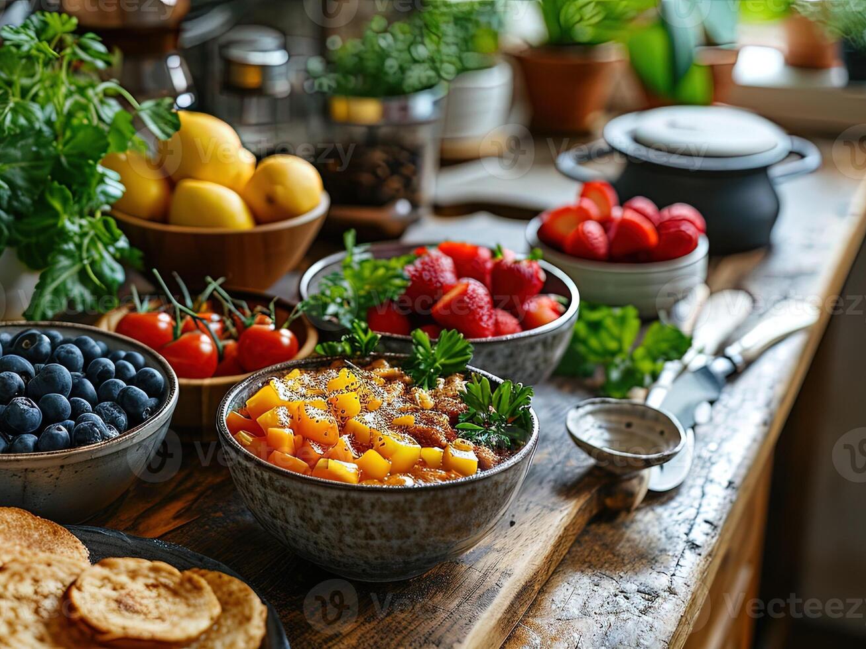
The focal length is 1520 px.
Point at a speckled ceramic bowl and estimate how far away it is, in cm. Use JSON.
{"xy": [369, 510], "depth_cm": 79.8}
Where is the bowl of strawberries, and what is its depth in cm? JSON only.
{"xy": [448, 299], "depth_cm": 100.2}
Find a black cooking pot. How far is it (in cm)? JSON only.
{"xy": [701, 166], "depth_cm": 128.8}
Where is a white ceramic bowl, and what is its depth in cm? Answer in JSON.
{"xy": [26, 471], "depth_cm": 83.1}
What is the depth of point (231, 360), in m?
1.002
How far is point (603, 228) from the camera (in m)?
1.208
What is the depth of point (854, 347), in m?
1.664
